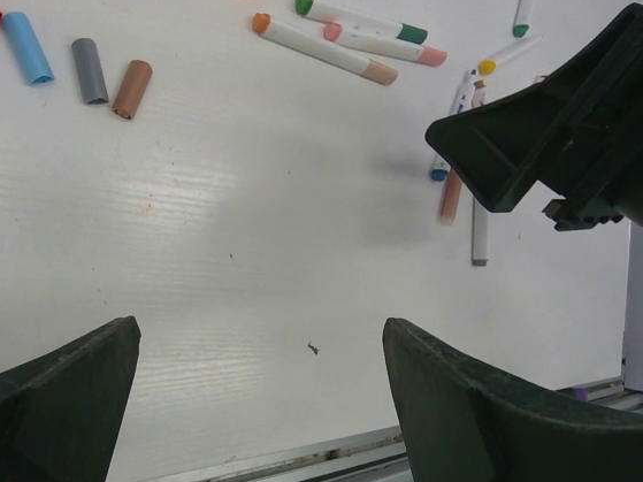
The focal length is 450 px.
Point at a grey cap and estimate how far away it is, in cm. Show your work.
Pixel: (86, 59)
Edge pixels: (81, 38), (97, 104)
Size in pixels = √((97 - 81)² + (104 - 38)²) = 68 px
Real size ≈ 3.3 cm
Depth = focal length × real size / size in pixels = 450 × 3.3 / 68 = 21.8 cm
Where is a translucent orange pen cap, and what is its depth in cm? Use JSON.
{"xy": [260, 21], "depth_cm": 27.9}
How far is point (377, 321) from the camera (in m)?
0.356
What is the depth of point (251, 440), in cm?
29.9
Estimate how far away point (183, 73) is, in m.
0.261
